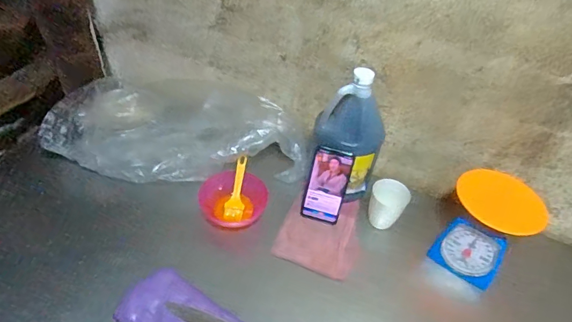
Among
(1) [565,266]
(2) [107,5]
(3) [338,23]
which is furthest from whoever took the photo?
(2) [107,5]

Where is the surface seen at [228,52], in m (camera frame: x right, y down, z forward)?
(-0.136, -0.257, 0.954)

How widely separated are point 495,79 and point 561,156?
0.211m

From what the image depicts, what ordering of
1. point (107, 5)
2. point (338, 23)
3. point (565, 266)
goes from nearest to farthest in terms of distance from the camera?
point (338, 23) → point (565, 266) → point (107, 5)

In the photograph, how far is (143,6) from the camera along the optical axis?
0.965m

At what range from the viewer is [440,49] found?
75.3 centimetres

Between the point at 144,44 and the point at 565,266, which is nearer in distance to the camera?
the point at 565,266

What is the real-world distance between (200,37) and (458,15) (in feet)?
1.863

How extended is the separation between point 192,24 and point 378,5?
442 mm

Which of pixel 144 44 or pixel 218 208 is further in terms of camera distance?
pixel 144 44

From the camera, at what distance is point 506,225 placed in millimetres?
709

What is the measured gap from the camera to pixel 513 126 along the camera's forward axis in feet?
2.587

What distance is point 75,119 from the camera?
858mm

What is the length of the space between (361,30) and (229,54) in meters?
0.330

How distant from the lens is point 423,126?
866 mm

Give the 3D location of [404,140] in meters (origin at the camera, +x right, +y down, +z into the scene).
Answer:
(0.267, -0.045, 0.903)

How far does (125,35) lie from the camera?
1053mm

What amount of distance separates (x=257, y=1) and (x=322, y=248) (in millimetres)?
528

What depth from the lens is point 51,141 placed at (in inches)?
33.06

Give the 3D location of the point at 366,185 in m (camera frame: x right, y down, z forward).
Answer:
(0.179, 0.055, 0.888)

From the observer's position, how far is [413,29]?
74.7 cm

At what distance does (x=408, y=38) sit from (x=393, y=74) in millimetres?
83
